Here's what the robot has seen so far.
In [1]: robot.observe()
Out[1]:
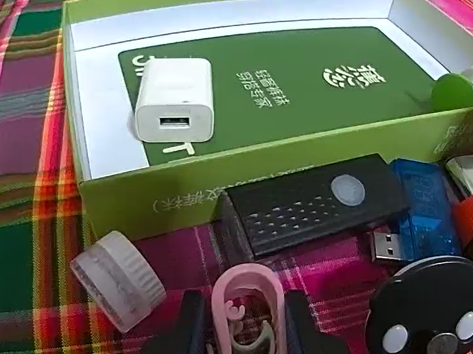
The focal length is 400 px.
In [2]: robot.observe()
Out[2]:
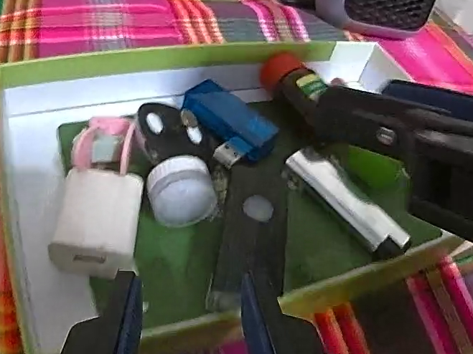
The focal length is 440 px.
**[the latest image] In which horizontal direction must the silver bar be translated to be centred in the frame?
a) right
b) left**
b)

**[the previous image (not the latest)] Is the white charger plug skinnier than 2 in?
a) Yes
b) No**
a)

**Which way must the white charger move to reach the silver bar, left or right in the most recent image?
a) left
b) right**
b)

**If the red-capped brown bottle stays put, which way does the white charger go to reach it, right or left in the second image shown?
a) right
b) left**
a)

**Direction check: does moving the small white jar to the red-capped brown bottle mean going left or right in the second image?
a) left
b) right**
b)

